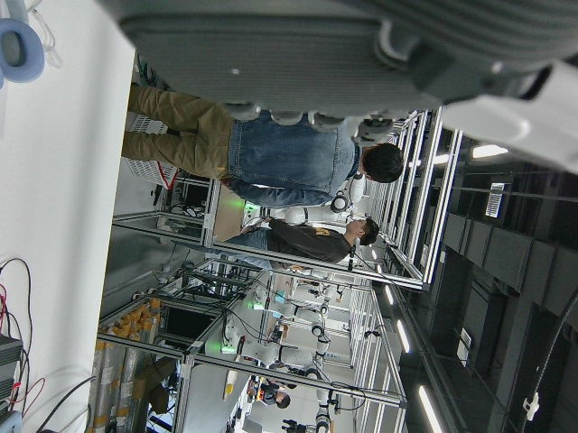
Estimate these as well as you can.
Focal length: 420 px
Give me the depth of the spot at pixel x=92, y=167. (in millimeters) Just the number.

1002

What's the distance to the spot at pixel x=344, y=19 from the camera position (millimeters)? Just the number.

83

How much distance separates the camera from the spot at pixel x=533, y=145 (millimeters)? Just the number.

105

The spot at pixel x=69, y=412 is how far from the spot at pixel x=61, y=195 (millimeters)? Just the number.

566

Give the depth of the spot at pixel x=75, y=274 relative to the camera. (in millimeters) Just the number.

1010

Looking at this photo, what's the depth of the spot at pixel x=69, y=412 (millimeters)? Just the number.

1063

